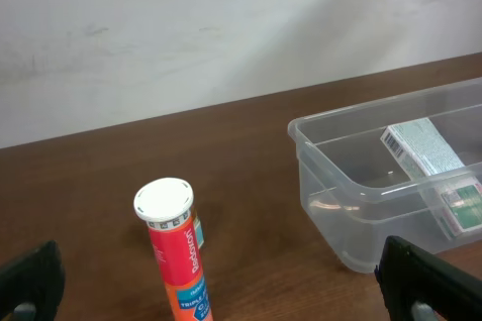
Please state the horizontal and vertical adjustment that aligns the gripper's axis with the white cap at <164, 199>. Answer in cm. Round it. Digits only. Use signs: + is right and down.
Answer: -3, 4
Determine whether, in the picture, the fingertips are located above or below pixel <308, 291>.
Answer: above
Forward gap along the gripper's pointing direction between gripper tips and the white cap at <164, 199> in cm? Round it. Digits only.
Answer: 8
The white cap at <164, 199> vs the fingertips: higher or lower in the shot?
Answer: higher
